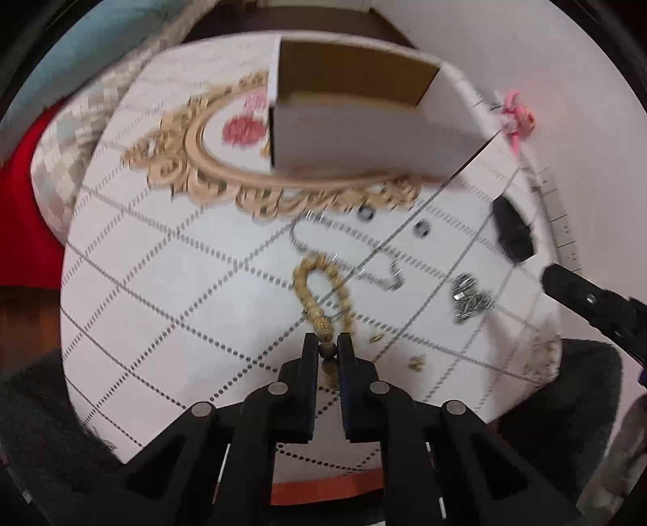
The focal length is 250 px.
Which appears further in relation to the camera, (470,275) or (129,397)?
(470,275)

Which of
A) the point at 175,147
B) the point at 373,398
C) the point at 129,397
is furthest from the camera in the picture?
the point at 175,147

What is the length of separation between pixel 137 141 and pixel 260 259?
0.197 metres

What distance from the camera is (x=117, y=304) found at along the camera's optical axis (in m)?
0.143

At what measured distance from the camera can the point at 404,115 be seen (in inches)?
5.29

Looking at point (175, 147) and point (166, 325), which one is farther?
point (175, 147)

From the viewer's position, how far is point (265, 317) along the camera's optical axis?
6.38 inches

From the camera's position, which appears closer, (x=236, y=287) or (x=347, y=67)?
(x=236, y=287)

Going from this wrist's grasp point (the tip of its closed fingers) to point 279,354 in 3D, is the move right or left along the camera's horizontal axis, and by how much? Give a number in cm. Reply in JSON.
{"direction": "left", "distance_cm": 3.0}

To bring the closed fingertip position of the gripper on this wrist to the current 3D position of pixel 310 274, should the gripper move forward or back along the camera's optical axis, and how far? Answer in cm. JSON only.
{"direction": "forward", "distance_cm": 4.3}

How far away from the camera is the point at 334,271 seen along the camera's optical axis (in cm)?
17.6

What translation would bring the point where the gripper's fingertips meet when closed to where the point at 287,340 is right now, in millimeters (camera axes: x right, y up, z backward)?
(-25, -9, -31)

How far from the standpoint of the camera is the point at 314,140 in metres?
0.159

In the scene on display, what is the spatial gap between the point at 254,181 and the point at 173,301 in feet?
0.366

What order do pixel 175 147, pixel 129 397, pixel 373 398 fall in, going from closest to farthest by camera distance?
pixel 373 398, pixel 129 397, pixel 175 147

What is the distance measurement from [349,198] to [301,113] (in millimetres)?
81

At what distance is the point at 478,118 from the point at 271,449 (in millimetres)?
260

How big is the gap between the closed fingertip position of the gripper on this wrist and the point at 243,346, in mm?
62

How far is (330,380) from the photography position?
0.524ft

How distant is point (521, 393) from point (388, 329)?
186 mm

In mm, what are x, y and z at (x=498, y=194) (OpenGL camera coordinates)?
(204, 95, -229)

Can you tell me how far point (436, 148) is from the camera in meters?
0.170

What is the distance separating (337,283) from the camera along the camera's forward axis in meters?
0.174

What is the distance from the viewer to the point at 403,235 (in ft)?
0.631

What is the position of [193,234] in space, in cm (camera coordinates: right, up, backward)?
(-9.9, 3.0, -16.6)

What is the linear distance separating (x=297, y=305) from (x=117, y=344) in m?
0.149

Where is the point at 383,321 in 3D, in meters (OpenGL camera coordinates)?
(0.042, -0.034, -0.174)
